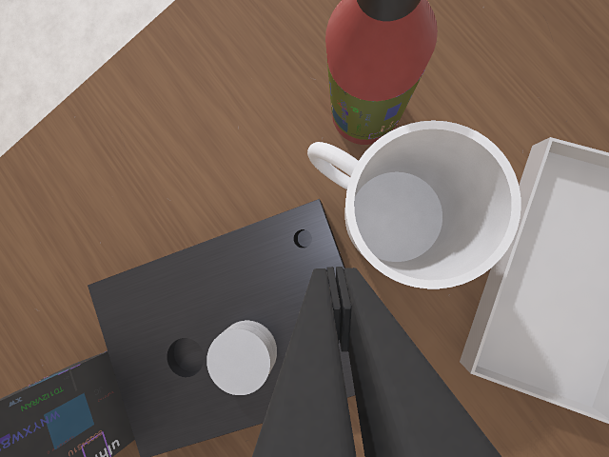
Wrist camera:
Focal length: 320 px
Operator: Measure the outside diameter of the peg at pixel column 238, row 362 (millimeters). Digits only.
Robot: 48
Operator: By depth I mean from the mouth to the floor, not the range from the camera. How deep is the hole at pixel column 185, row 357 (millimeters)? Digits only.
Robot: 11
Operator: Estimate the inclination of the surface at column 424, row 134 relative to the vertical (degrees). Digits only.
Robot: 0
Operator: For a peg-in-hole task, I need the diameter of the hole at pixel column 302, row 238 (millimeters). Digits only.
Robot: 15
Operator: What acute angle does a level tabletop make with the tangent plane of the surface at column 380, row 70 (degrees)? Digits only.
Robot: 61
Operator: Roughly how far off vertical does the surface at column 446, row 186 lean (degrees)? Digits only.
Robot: 1
